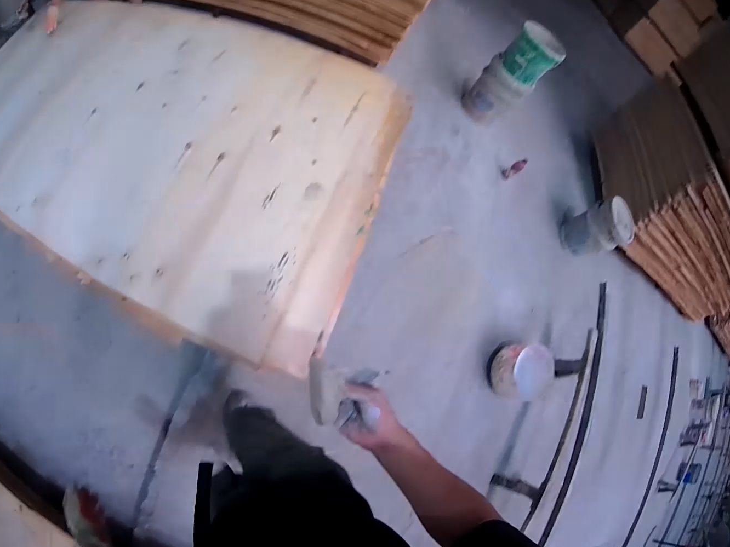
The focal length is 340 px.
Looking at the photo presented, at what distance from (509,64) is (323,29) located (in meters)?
1.06

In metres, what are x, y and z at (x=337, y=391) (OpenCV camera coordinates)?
(-0.038, 0.169, 0.460)

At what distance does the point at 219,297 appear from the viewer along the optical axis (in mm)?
895

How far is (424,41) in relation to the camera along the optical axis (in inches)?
74.71

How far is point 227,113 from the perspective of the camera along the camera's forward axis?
101.4 cm

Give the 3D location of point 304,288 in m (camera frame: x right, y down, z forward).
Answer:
(-0.177, 0.044, 0.972)

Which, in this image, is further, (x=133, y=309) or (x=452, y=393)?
(x=452, y=393)

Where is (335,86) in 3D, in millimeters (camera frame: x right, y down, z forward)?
(-104, -712, 1136)

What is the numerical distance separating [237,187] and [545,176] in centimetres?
203.8

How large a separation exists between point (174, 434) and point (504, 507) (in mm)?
1614

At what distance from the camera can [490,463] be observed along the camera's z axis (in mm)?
1499

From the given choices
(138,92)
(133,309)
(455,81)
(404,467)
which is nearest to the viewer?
(404,467)

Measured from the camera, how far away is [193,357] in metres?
1.14

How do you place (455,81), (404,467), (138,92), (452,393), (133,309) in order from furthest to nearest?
(455,81) > (452,393) > (138,92) > (133,309) > (404,467)

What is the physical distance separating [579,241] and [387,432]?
83.57 inches

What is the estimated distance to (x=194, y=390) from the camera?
3.705 ft

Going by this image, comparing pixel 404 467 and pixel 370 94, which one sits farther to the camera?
pixel 370 94

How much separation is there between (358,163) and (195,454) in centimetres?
130.4

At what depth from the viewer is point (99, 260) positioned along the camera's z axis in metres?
0.78

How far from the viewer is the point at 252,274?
36.68 inches

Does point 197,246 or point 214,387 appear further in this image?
point 214,387

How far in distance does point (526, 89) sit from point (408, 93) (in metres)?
0.84

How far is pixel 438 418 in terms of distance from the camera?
4.863 feet
